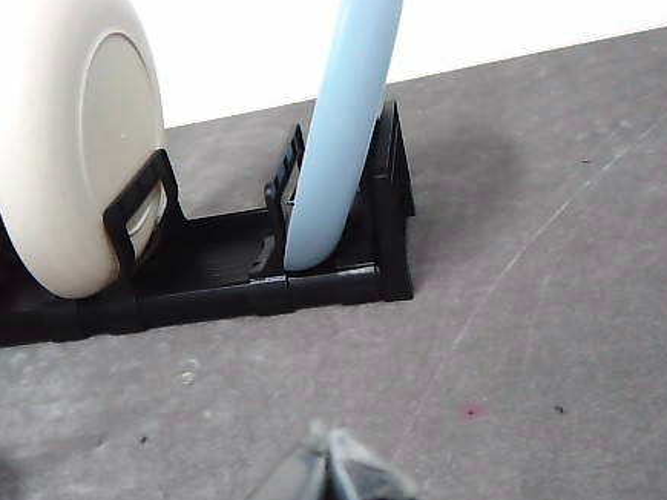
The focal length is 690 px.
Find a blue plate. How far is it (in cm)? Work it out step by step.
Location: (350, 100)
Opposite edges: (318, 101), (377, 115)
Size in the image = √((377 - 318)² + (115 - 101)²) = 61 px
Real size ≈ 3.0 cm
Distance = focal length · real size / size in the image = 690 · 3.0 / 61 = 33.9 cm
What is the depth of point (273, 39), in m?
0.73
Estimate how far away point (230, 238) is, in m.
0.50
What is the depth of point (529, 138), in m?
0.54
